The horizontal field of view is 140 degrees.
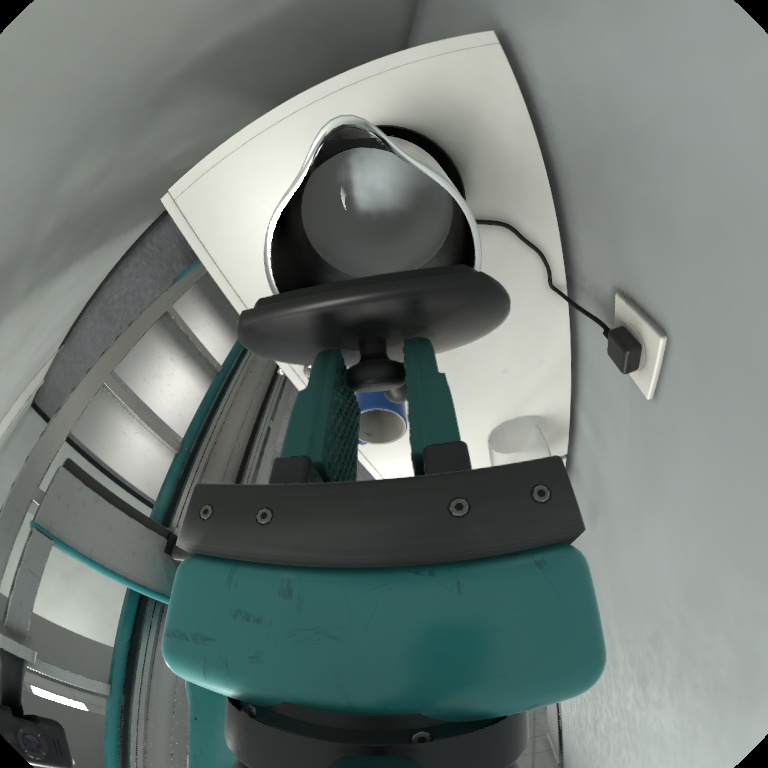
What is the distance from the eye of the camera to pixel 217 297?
2.859 feet

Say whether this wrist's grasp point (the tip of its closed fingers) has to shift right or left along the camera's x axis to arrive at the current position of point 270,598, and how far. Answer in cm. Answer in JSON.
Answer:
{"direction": "left", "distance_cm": 2.1}

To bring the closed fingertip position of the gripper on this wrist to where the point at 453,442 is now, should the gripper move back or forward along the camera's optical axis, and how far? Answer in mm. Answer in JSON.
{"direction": "back", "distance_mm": 54}

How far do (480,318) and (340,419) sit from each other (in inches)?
2.51

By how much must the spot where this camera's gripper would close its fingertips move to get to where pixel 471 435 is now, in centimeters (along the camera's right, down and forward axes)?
(17.3, 10.3, 46.0)

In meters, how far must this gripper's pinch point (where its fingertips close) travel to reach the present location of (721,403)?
0.25

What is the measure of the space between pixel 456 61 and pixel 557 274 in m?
0.30

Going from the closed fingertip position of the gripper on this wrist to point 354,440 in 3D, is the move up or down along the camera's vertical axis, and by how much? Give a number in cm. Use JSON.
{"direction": "down", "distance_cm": 2.4}

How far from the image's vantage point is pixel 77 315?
1174 mm

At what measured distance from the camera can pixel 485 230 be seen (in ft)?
1.09

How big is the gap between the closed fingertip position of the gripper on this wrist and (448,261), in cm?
16.0

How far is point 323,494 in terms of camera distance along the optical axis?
6.6cm

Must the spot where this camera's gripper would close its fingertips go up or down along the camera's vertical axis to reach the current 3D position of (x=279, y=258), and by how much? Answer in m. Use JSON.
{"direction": "up", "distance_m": 0.078}

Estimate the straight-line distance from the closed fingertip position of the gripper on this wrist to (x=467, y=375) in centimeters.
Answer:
38.1

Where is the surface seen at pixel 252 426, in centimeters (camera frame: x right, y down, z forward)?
(-36.2, 11.7, 80.6)

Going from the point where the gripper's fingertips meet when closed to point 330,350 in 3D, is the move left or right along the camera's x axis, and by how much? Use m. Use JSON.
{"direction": "left", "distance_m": 0.019}

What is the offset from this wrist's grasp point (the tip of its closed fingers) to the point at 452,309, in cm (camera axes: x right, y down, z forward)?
(2.5, -2.3, -3.0)

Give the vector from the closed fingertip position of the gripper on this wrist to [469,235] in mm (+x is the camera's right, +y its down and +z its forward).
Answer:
(55, -90, 43)

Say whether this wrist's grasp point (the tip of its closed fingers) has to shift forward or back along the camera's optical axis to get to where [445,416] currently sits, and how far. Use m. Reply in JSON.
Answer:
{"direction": "back", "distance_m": 0.046}

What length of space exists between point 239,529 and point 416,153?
209 mm
